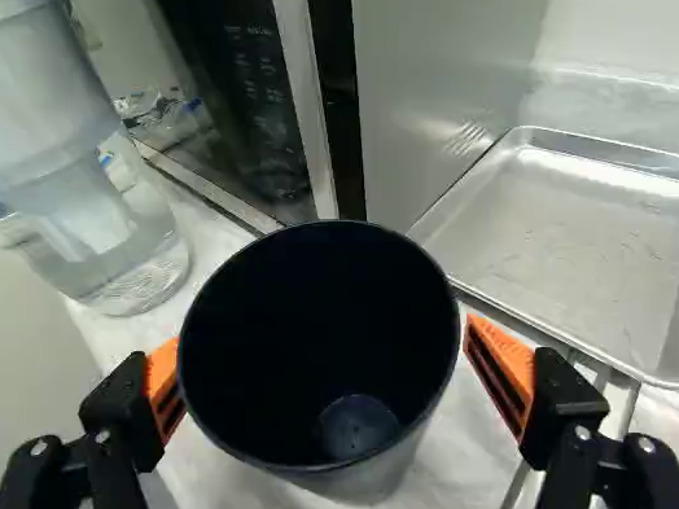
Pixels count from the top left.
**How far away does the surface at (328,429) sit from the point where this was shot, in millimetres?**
About 221 mm.

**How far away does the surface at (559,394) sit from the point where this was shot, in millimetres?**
About 108 mm.

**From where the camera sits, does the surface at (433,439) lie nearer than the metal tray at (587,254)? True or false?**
True.

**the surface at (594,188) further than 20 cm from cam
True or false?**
True.

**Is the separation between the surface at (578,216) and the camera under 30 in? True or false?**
True.

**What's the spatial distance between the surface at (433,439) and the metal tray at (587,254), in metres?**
About 0.238 m.

